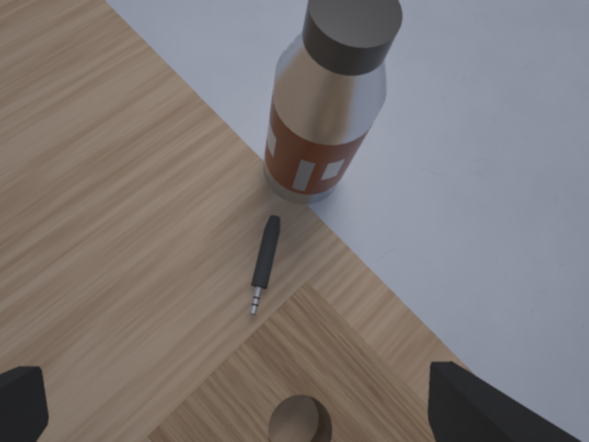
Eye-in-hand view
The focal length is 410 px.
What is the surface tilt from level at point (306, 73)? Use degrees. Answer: 68
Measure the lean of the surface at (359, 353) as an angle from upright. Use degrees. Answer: 90
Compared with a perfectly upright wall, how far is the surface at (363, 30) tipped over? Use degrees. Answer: 90
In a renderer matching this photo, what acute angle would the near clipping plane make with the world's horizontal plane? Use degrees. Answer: 20
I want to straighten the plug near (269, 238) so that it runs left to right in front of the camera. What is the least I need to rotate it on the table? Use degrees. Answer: 79
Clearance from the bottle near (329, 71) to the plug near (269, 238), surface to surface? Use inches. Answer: 0.5
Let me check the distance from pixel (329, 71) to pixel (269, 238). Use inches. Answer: 3.8
